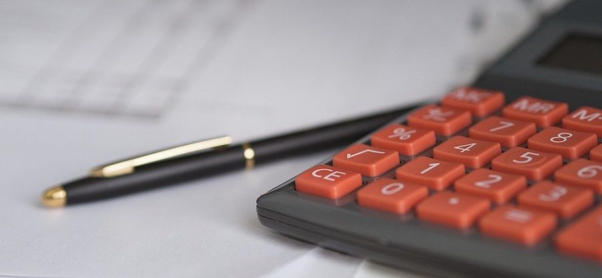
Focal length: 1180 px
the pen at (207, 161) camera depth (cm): 31.4
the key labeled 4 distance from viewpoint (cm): 27.9
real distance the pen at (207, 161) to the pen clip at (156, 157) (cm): 1.4
